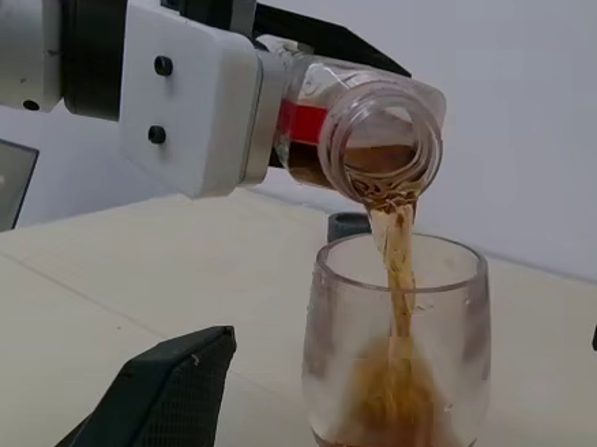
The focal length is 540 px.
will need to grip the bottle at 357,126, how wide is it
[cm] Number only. 4.9
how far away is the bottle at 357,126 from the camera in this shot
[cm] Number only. 15.1
